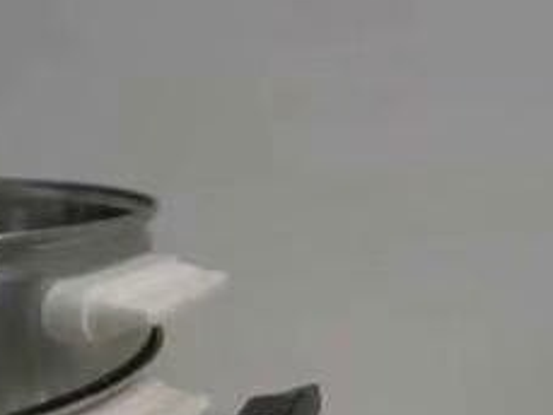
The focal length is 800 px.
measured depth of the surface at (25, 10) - 74 centimeters
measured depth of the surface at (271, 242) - 67 centimeters
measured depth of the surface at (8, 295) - 33 centimeters
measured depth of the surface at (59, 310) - 33 centimeters
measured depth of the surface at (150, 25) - 70 centimeters
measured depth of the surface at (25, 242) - 33 centimeters
